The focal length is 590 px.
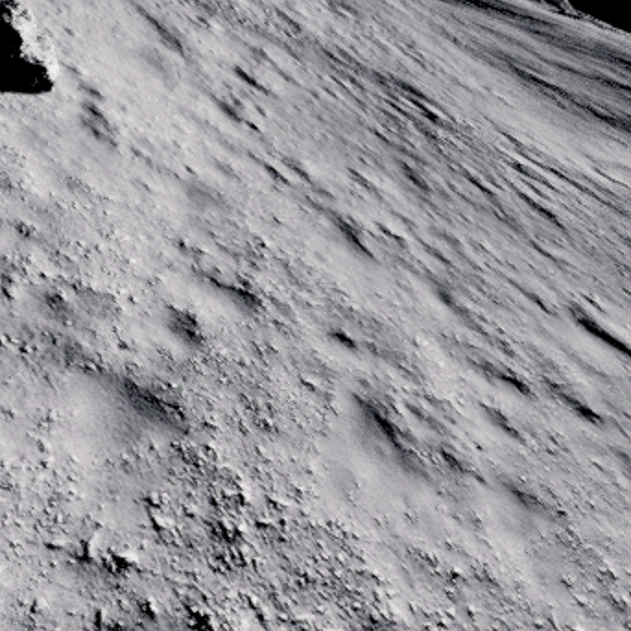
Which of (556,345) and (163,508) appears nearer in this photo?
(163,508)

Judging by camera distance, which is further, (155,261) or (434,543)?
(155,261)

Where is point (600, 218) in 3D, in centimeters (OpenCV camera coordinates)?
(921, -316, 1782)

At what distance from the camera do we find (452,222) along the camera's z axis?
12475 mm

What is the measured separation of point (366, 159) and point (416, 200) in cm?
161

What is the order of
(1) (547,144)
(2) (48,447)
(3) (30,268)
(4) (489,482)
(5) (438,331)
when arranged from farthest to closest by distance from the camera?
(1) (547,144), (5) (438,331), (4) (489,482), (3) (30,268), (2) (48,447)

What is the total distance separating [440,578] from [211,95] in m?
10.1

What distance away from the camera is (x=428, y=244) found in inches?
435

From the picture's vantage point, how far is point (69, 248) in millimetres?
6657

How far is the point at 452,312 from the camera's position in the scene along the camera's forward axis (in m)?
9.38

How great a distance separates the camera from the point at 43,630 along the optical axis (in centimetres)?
401

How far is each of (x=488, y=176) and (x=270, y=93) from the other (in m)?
6.79

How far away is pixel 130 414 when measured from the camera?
17.8 feet

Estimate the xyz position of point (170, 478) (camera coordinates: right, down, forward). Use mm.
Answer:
(-1132, 1287, 5116)

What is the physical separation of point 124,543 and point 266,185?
665 centimetres

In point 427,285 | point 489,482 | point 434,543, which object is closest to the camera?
point 434,543

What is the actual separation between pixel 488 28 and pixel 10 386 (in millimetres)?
56210

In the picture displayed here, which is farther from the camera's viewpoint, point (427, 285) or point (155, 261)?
point (427, 285)

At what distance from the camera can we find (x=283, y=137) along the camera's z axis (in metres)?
12.0

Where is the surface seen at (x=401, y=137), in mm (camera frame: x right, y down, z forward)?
(2455, -5045, 15961)

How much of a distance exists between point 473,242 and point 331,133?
169 inches

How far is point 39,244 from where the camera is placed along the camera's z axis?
6.49 m

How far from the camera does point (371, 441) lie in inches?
252
